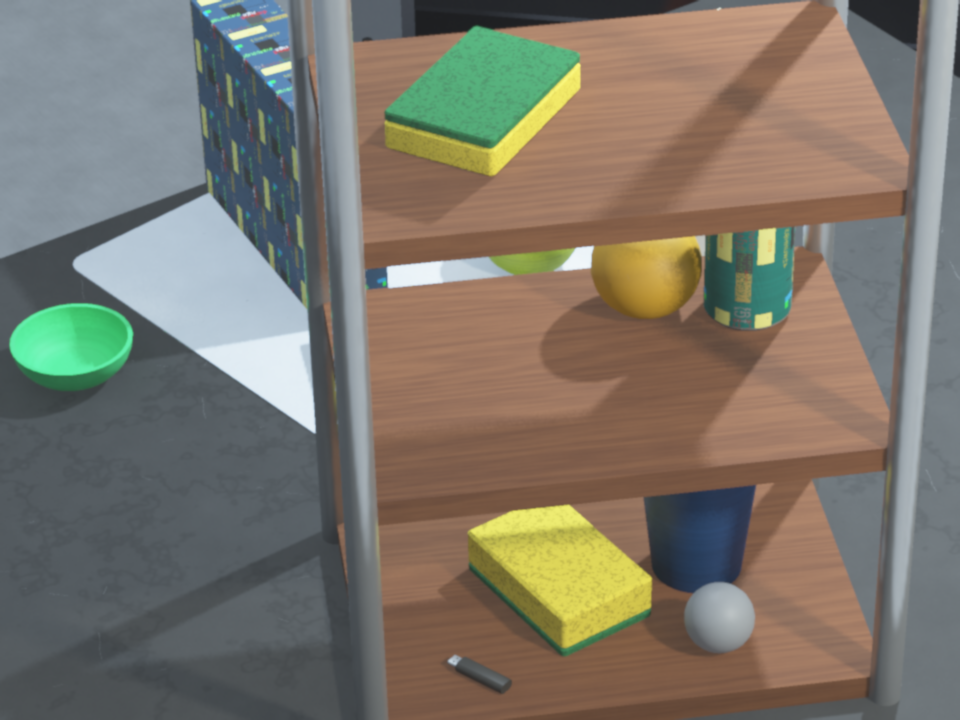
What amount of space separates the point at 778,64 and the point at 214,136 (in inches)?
25.09

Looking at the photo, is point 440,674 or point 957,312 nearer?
point 440,674

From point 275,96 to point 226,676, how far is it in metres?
0.446

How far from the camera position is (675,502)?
1.827m

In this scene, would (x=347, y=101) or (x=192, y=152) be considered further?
(x=192, y=152)

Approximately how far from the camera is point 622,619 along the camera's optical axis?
1844 mm

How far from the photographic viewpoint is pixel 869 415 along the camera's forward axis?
1.733m

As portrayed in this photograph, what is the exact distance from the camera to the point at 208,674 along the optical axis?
6.067 ft

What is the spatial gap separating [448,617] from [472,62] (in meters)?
0.376

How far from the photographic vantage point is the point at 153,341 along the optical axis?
213.4cm

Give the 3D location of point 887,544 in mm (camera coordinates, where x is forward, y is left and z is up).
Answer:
(1742, -236, -107)

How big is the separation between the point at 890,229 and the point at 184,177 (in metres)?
1.604

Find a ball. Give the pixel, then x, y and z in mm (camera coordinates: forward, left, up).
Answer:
[719,617], at (1803, -144, -155)

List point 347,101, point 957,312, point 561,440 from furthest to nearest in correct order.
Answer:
point 957,312 > point 561,440 > point 347,101

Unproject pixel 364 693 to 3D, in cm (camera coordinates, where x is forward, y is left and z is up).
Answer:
(174.8, 6.7, -19.4)

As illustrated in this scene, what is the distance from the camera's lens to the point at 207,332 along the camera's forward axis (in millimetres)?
2140

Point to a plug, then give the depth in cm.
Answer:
(481, 674), 180.9 cm

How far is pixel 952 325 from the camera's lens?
6.987ft

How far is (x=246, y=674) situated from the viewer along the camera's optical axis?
6.065 feet
